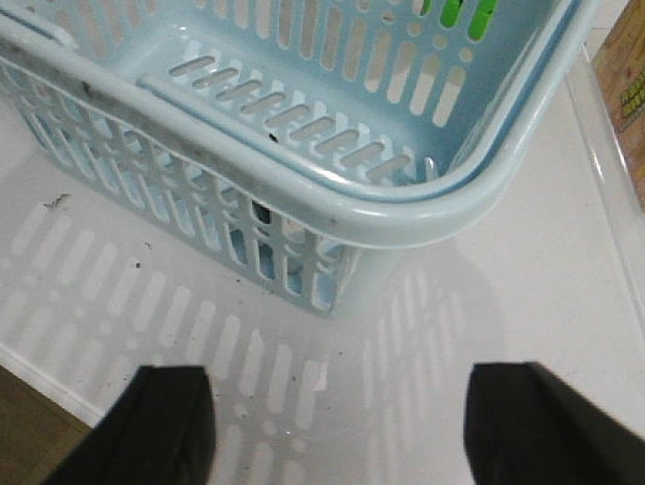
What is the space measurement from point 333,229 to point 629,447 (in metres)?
0.147

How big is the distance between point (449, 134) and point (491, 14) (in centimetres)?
9.5

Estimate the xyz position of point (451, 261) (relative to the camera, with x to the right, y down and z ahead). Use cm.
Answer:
(8.9, 1.3, 42.0)

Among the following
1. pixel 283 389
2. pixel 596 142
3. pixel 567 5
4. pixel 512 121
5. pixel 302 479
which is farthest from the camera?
pixel 596 142

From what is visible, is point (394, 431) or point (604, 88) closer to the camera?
point (394, 431)

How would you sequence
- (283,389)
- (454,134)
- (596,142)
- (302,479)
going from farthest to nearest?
1. (596,142)
2. (454,134)
3. (283,389)
4. (302,479)

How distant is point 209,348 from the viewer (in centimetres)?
37.7

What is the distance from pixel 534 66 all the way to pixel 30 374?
319mm

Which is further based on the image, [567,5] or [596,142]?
[596,142]

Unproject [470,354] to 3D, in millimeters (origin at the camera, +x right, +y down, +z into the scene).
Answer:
(95, 72, 390)

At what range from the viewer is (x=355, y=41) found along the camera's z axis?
0.434 meters

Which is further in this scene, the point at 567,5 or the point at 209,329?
the point at 209,329

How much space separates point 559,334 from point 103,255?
0.304m

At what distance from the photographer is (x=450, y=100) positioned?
44.8 centimetres

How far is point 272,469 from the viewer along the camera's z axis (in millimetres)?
348

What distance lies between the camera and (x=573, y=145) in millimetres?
479

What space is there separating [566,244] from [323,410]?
0.212 m

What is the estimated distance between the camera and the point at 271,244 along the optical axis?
1.045 feet

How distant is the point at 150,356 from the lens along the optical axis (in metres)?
0.372

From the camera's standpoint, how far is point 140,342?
375 mm

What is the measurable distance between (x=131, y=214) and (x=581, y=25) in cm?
29.4

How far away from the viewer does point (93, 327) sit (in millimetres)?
377

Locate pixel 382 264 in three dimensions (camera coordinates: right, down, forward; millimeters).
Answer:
(29, 11, 298)
